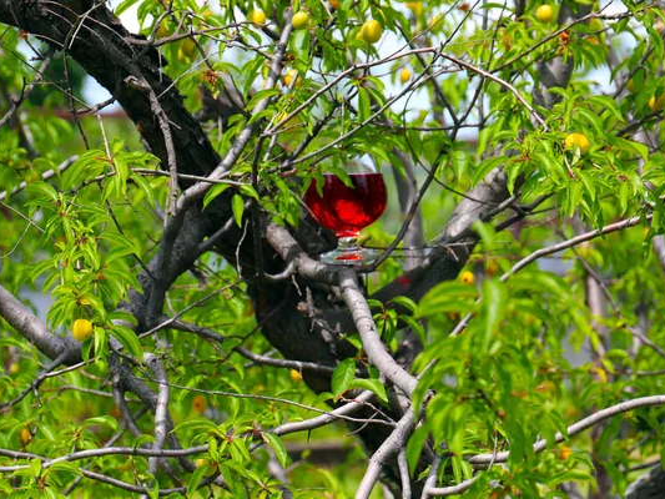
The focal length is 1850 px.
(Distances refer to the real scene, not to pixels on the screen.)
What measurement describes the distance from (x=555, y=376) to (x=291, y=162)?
8.78ft

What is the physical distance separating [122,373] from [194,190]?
1.57ft

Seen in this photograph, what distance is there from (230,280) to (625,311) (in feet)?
7.28

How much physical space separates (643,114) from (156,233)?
10.9 feet

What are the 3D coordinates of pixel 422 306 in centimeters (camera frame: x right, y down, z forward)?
(9, 6, 187)

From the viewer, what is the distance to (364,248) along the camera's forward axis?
16.0 feet

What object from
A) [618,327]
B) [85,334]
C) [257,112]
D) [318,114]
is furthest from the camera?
[618,327]

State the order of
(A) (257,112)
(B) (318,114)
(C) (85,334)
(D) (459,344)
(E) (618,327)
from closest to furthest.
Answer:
(D) (459,344), (C) (85,334), (A) (257,112), (B) (318,114), (E) (618,327)

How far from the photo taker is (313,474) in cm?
665

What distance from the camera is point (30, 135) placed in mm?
6271

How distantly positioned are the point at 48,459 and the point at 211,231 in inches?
48.0

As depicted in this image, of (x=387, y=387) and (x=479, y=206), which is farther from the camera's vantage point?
(x=479, y=206)

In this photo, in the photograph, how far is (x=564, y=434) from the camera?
233 cm

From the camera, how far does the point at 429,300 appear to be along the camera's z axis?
185 cm

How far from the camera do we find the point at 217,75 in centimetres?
396

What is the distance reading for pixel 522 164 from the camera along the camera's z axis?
2.99 m

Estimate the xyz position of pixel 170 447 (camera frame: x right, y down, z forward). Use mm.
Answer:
(-319, 389, 3641)

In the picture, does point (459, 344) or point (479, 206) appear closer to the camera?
point (459, 344)

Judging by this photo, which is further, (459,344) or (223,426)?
(223,426)

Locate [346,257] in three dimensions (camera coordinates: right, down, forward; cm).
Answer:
(3, 2, 419)

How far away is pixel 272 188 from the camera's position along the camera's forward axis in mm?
4146

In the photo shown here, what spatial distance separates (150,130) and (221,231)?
0.37 metres

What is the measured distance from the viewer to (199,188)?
3502 mm
